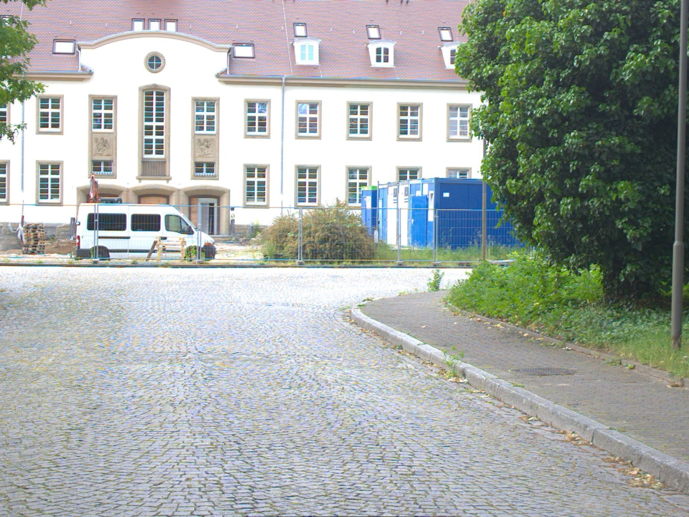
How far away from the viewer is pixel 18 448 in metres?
10.5

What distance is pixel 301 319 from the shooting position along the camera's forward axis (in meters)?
24.7

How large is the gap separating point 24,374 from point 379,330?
8.32 metres

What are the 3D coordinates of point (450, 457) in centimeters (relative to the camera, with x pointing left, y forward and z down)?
(-73, 1010, 135)

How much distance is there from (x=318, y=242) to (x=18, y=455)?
4215 centimetres

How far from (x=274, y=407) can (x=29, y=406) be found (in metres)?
2.21

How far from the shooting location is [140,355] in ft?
56.5

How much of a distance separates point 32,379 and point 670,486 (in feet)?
24.4

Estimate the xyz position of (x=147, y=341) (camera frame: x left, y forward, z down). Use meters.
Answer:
(2.56, 19.21, 1.07)

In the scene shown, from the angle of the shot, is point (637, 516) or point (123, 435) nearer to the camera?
point (637, 516)

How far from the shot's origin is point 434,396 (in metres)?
14.1

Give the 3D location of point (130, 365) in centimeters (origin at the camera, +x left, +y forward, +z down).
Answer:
(235, 1621, 117)

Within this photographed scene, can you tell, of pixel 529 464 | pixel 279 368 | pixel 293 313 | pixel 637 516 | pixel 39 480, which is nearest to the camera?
pixel 637 516

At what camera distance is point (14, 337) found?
2094 centimetres

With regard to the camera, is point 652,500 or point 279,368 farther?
point 279,368

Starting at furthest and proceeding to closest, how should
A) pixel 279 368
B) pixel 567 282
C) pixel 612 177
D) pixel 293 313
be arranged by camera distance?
pixel 293 313 → pixel 567 282 → pixel 612 177 → pixel 279 368

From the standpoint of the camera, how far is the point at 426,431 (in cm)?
1132

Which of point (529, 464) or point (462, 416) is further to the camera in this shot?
point (462, 416)

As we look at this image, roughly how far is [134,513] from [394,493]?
1.62 meters

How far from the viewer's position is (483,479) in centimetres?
931

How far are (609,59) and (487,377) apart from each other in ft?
15.6

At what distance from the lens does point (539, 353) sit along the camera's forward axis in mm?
17715

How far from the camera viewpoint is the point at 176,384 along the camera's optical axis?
46.7 ft
